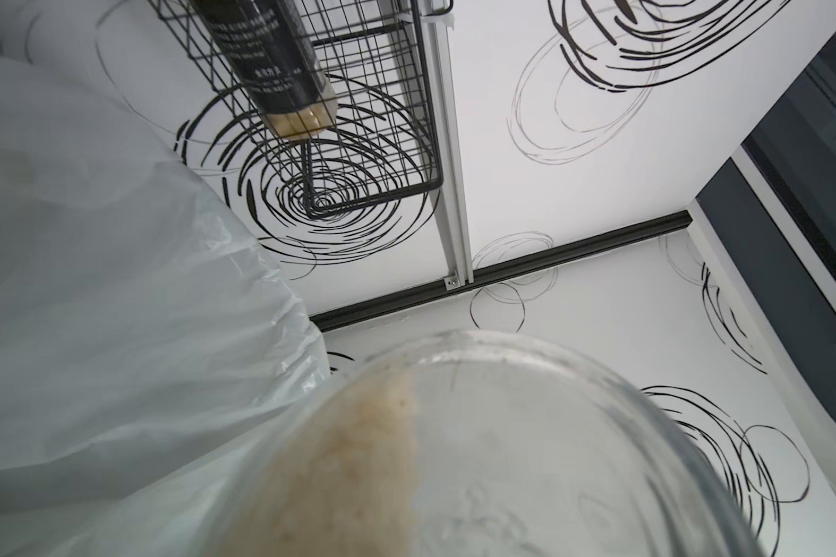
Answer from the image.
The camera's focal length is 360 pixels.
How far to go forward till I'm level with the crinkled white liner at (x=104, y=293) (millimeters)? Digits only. 67
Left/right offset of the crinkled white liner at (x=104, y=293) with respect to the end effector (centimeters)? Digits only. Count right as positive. -15.1
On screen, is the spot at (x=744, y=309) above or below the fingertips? above
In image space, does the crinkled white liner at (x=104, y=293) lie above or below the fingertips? above
